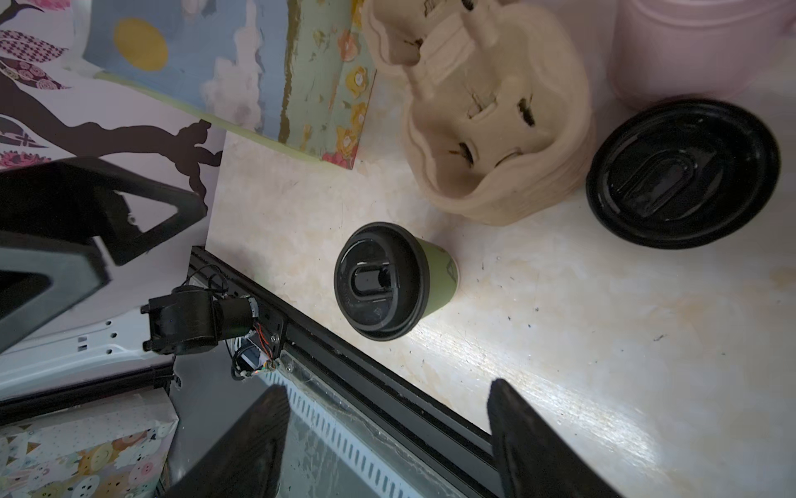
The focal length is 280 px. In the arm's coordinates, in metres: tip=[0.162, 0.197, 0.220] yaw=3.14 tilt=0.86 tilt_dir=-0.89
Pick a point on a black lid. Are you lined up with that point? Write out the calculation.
Black lid: at (684, 173)
Spot straight below the gripper: (515, 323)
Offset right in the picture ≈ 0.121 m
Offset up in the picture ≈ 0.103 m
Picture right, in the arm's axes = (cos(yaw), sin(yaw)) = (cos(3.14), sin(3.14)) = (-1.000, 0.002)
Picture up, in the arm's axes = (-sin(yaw), cos(yaw)) = (-0.002, -1.000)
Move = offset right * picture right + offset up * picture up = 0.121 * (-1.000, 0.002) + 0.103 * (-0.002, -1.000) = (-0.121, -0.103) m
Goal = tip + move = (0.162, 0.197) + (-0.121, -0.103) = (0.041, 0.094) m
Length of the move = sqrt((-0.121)^2 + (-0.103)^2) = 0.159 m
Lined up (within 0.02 m)? 0.159 >= 0.02, so no
